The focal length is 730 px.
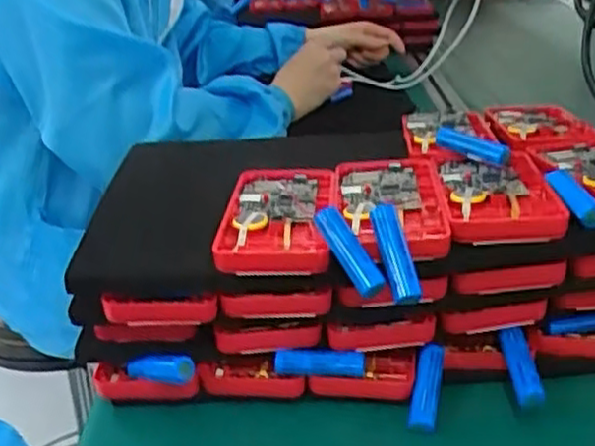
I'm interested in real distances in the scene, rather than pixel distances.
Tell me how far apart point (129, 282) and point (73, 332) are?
1.834 ft

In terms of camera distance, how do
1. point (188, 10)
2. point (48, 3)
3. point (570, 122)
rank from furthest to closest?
point (188, 10), point (48, 3), point (570, 122)

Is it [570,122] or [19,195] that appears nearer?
[570,122]

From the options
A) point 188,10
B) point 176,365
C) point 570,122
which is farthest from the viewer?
point 188,10

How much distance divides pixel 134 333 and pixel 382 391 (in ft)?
0.478

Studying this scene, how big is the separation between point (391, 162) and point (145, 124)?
34.2 centimetres

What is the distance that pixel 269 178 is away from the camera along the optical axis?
18.73 inches

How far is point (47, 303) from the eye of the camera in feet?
2.914

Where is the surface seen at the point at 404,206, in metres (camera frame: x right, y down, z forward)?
(0.063, -0.010, 0.430)

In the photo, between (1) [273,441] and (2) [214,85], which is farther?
(2) [214,85]

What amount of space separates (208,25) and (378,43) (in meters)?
0.254

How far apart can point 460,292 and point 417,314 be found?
0.028 meters

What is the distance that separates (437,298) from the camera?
0.408 m

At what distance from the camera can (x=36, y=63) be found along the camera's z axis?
0.711 meters

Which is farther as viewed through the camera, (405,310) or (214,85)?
(214,85)

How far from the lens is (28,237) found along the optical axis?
861 mm

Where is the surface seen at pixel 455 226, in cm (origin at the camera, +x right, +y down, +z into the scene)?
(8.4, 0.2, 38.9)

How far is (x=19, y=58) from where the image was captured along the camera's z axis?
721mm

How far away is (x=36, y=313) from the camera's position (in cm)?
90.1

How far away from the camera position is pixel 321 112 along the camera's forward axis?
3.079 feet

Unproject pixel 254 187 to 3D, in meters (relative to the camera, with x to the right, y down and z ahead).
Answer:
(-0.028, -0.023, 0.468)

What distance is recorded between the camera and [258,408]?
0.428m

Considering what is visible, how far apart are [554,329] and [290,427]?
0.168 meters
